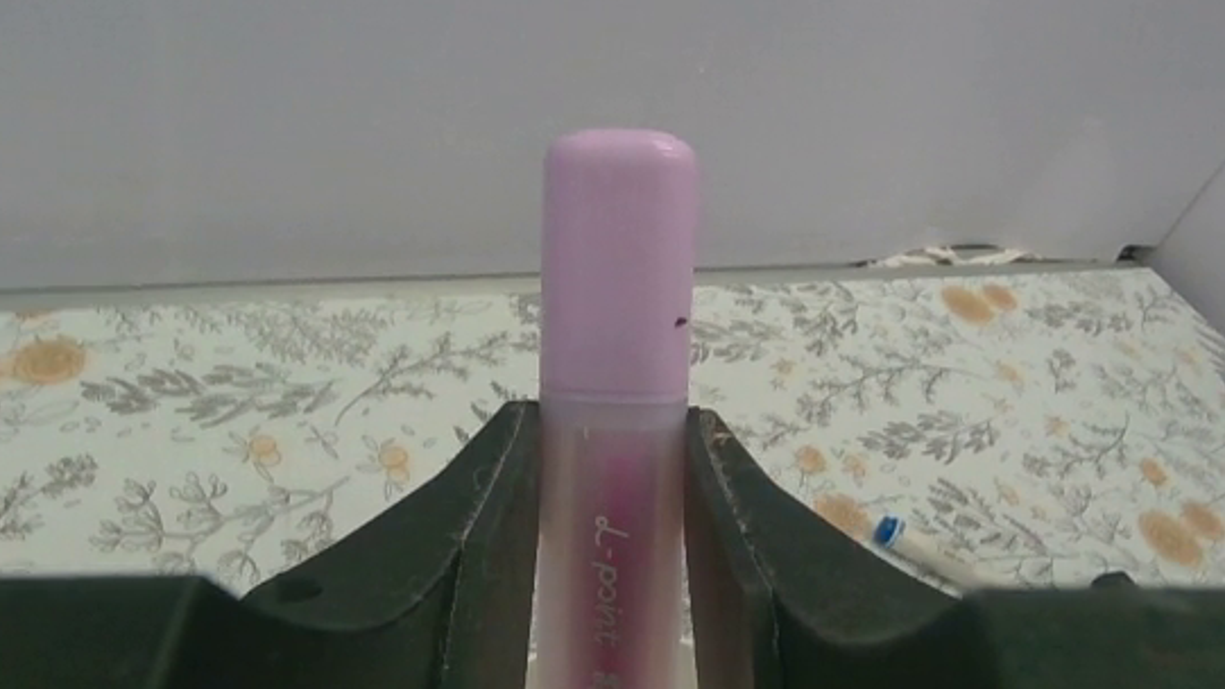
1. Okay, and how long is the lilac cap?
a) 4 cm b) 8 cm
a
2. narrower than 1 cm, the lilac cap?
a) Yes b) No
b
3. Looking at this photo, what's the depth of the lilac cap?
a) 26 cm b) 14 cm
b
